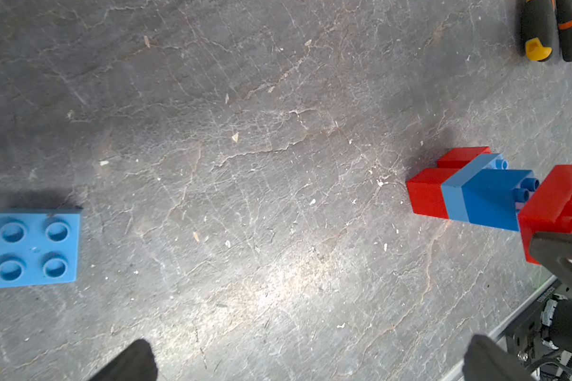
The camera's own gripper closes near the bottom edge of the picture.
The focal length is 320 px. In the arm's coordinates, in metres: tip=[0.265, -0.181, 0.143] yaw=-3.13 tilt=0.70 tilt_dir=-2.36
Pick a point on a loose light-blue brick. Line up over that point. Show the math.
Loose light-blue brick: at (35, 249)
Going straight down, the gripper lands at: (202, 261)
Error right in the picture: about -0.081 m
Error up in the picture: about 0.020 m
Picture right, in the arm's axes = (cos(yaw), sin(yaw)) = (cos(-3.13), sin(-3.13)) = (-1.000, -0.012)
Picture up, in the arm's axes = (-sin(yaw), cos(yaw)) = (0.012, -1.000)
Move = error right * picture right + error up * picture up = -0.081 * (-1.000, -0.012) + 0.020 * (0.012, -1.000) = (0.081, -0.019) m
New position = tip + move = (0.265, -0.181) + (0.081, -0.019) = (0.346, -0.200) m
Length of the move = sqrt(0.081^2 + (-0.019)^2) = 0.083 m
Lined up to begin with (within 0.02 m)? 0.083 >= 0.02, so no
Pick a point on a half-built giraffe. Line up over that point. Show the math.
Half-built giraffe: at (485, 198)
Going straight down, the gripper lands at: (202, 261)
Error right in the picture: about 0.196 m
Error up in the picture: about 0.036 m
Picture right, in the arm's axes = (cos(yaw), sin(yaw)) = (cos(-3.13), sin(-3.13)) = (-1.000, -0.012)
Picture up, in the arm's axes = (-sin(yaw), cos(yaw)) = (0.012, -1.000)
Move = error right * picture right + error up * picture up = 0.196 * (-1.000, -0.012) + 0.036 * (0.012, -1.000) = (-0.196, -0.038) m
New position = tip + move = (0.265, -0.181) + (-0.196, -0.038) = (0.069, -0.219) m
Length of the move = sqrt((-0.196)^2 + (-0.038)^2) = 0.200 m
Lined up to begin with (within 0.02 m)? 0.200 >= 0.02, so no
